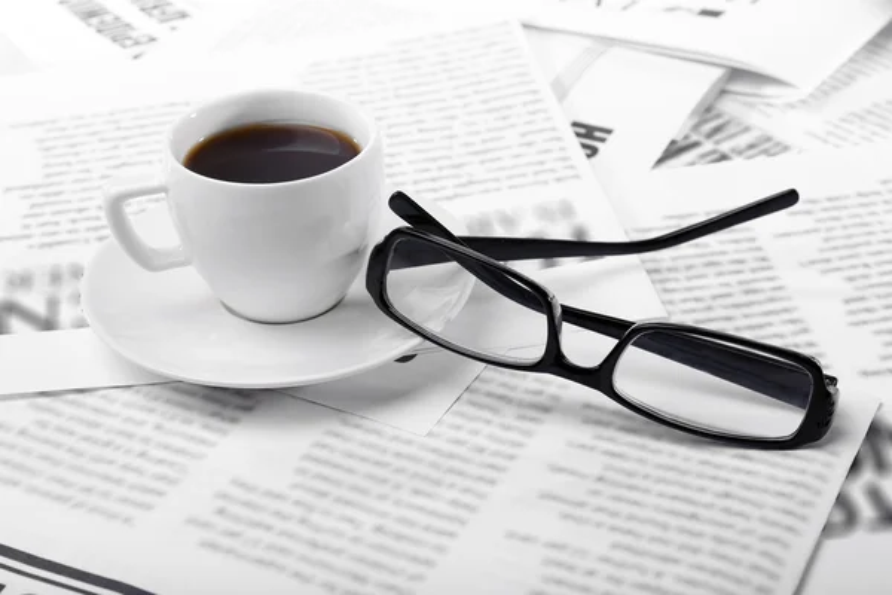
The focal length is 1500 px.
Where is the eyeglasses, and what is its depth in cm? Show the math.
Location: (642, 351)
Edge pixels: (375, 253), (834, 405)
Size in pixels = sqrt((834 - 375)^2 + (405 - 253)^2) = 484 px
Real size ≈ 14.3 cm
Depth = focal length * real size / size in pixels = 1500 * 14.3 / 484 = 44.3 cm
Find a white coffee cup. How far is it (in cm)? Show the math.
Location: (265, 219)
Edge pixels: (110, 225), (381, 201)
Size in pixels = sqrt((381 - 110)^2 + (225 - 201)^2) = 272 px
Real size ≈ 8.0 cm
Depth = focal length * real size / size in pixels = 1500 * 8.0 / 272 = 44.1 cm
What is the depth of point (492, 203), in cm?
54.1
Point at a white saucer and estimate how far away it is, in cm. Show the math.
Location: (231, 341)
Edge pixels: (82, 302), (451, 317)
Size in pixels = sqrt((451 - 82)^2 + (317 - 302)^2) = 369 px
Real size ≈ 11.1 cm
Depth = focal length * real size / size in pixels = 1500 * 11.1 / 369 = 45.1 cm
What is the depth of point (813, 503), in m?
0.409
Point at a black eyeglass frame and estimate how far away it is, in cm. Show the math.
Location: (607, 366)
Edge pixels: (370, 268), (830, 420)
Size in pixels = sqrt((830 - 370)^2 + (420 - 268)^2) = 484 px
Real size ≈ 14.1 cm
Depth = focal length * real size / size in pixels = 1500 * 14.1 / 484 = 43.7 cm
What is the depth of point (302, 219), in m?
0.432
